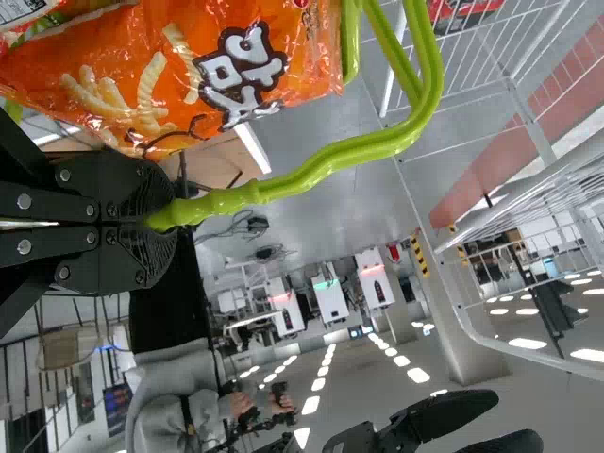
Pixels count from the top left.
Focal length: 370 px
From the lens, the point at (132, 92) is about 21 cm away.
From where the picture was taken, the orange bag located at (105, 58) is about 20 cm away.
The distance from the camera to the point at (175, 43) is 20 cm.
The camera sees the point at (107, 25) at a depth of 19 cm.
